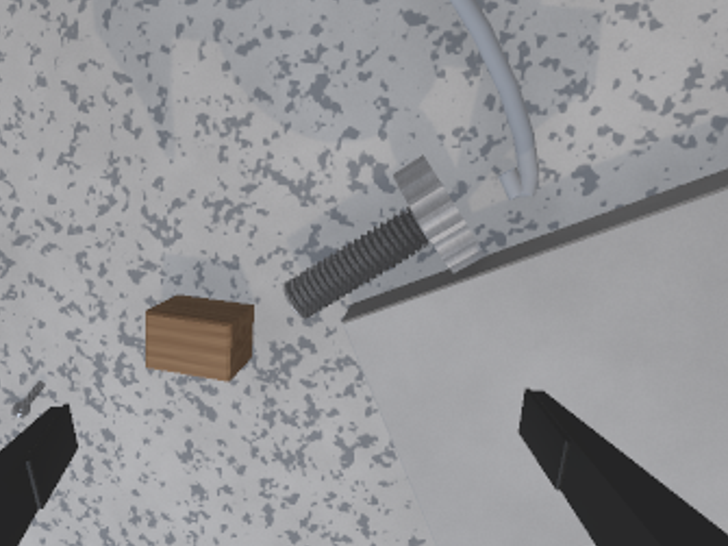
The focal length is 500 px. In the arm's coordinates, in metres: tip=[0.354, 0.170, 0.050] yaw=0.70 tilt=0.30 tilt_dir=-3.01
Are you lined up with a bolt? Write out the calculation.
Bolt: pixel (390, 244)
Going straight down, the gripper lands at: (351, 312)
Error right in the image ≈ 0.017 m
Error up in the image ≈ 0.031 m
Image right, in the arm's axes = (cos(yaw), sin(yaw)) = (cos(0.70), sin(0.70)) = (0.765, 0.644)
Image up, in the arm's axes = (-sin(yaw), cos(yaw)) = (-0.644, 0.765)
Move = error right · image right + error up · image up = 0.017 · (0.765, 0.644) + 0.031 · (-0.644, 0.765) = (-0.007, 0.035) m
Target = tip + move = (0.354, 0.170) + (-0.007, 0.035) = (0.347, 0.205) m
Length of the move = √((-0.007)² + 0.035²) = 0.036 m
Lined up (within 0.02 m)? 0.036 ≥ 0.02, so no
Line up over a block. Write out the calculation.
Block: pixel (198, 336)
Going straight down, the gripper lands at: (351, 312)
Error right in the image ≈ -0.052 m
Error up in the image ≈ -0.003 m
Image right, in the arm's axes = (cos(yaw), sin(yaw)) = (cos(0.70), sin(0.70)) = (0.765, 0.644)
Image up, in the arm's axes = (-sin(yaw), cos(yaw)) = (-0.644, 0.765)
Move = error right · image right + error up · image up = -0.052 · (0.765, 0.644) + (-0.003) · (-0.644, 0.765) = (-0.038, -0.036) m
Target = tip + move = (0.354, 0.170) + (-0.038, -0.036) = (0.316, 0.134) m
Length of the move = √((-0.038)² + (-0.036)²) = 0.052 m
Lined up already (within 0.02 m)? 0.052 ≥ 0.02, so no
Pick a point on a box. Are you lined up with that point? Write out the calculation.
Box: pixel (716, 336)
Going straight down, the gripper lands at: (351, 312)
Error right in the image ≈ 0.111 m
Error up in the image ≈ 0.005 m (measured in the arm's xy plane; from this camera angle, the point appears below the landing spot)
Image right, in the arm's axes = (cos(yaw), sin(yaw)) = (cos(0.70), sin(0.70)) = (0.765, 0.644)
Image up, in the arm's axes = (-sin(yaw), cos(yaw)) = (-0.644, 0.765)
Move = error right · image right + error up · image up = 0.111 · (0.765, 0.644) + 0.005 · (-0.644, 0.765) = (0.082, 0.075) m
Target = tip + move = (0.354, 0.170) + (0.082, 0.075) = (0.436, 0.245) m
Length of the move = √(0.082² + 0.075²) = 0.111 m
Lined up (within 0.02 m)? 0.111 ≥ 0.02, so no
